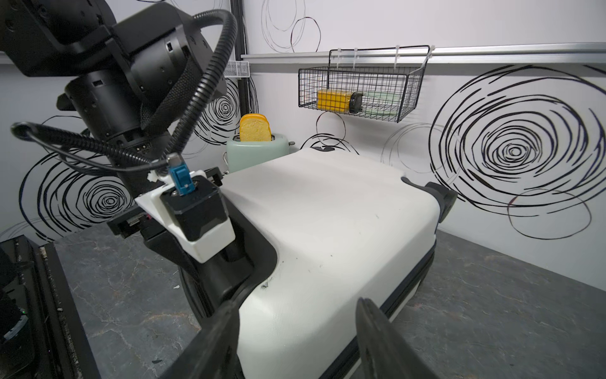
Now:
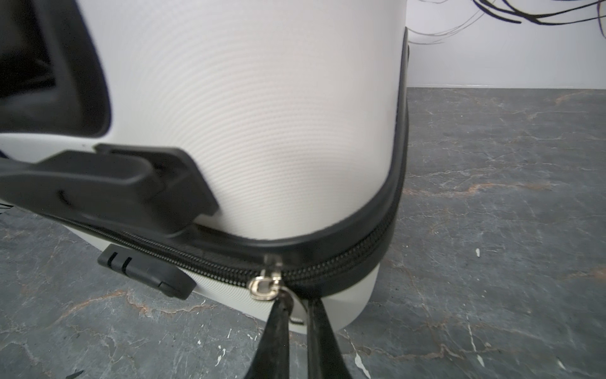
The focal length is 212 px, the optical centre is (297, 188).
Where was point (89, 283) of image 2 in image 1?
[161, 302]
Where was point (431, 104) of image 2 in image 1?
hidden
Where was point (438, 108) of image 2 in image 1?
hidden
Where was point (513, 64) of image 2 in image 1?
[462, 223]
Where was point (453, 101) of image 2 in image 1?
hidden
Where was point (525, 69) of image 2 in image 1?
[469, 229]
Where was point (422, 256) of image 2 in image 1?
hidden
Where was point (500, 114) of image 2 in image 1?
[448, 256]
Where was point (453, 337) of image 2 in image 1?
out of view
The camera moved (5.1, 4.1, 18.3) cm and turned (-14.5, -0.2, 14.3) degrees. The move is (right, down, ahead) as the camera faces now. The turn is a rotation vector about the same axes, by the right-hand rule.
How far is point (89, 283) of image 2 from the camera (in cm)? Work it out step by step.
Same point in image 1: (161, 302)
Lens distortion: small, but non-square pixels can throw off triangulation
Estimated depth ≈ 26.7 cm
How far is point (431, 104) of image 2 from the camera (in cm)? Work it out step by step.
Same point in image 1: hidden, so can't triangulate
Estimated depth ≈ 41.5 cm
